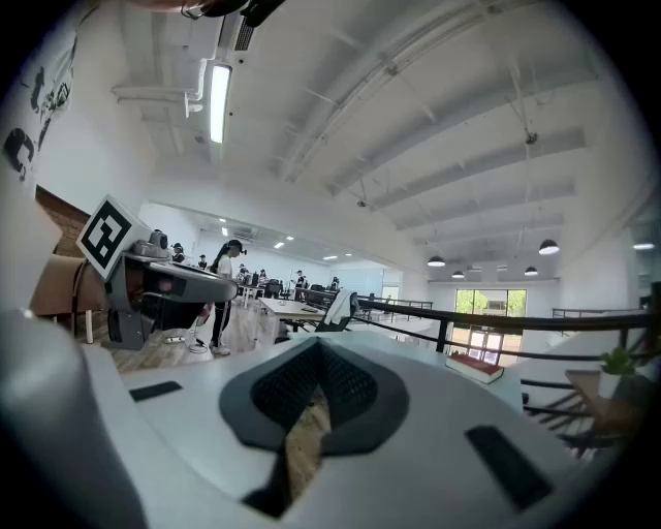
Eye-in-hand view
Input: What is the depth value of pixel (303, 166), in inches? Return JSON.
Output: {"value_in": 119.1}
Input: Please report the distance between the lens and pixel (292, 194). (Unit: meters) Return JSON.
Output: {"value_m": 3.682}
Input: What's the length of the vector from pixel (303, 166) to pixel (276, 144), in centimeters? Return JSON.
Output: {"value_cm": 73.2}
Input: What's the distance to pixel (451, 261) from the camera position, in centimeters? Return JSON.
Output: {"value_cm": 596.4}
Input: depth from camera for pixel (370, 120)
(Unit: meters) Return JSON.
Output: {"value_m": 2.064}
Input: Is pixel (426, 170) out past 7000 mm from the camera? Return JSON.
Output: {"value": false}
